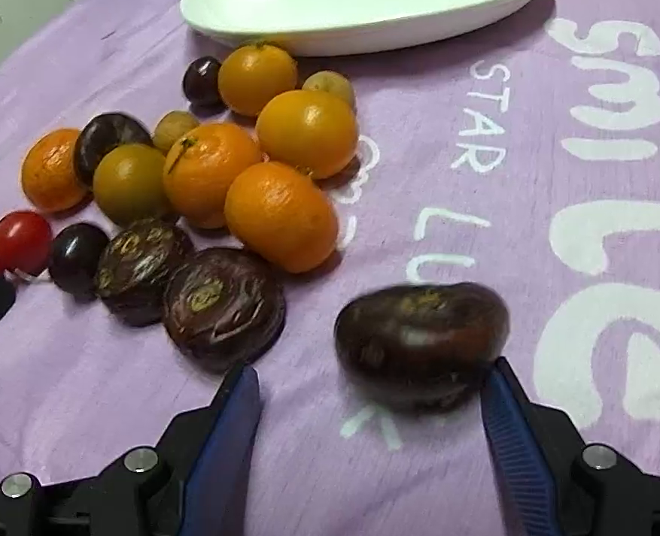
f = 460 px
Compare the surface at column 572, row 361 with the surface at column 19, row 64: which one is closer to the camera?

surface at column 572, row 361

If I'm looking through this camera, how far away is the surface at column 605, row 93 (centimetres)?

17.9

What distance is the surface at column 219, row 51 from the camera at (centimetres)?

27.3

Looking at this photo, what's the depth of the surface at column 86, row 256 (centimetres)?

16.1

Is the surface at column 429, row 371 more in the foreground than the surface at column 354, row 36? Write 1 for yes and 0 for no.

1

Estimate, in the real 3D scene, the distance from the surface at column 605, row 93 to the surface at column 429, row 371. Use centimetres.

16.9

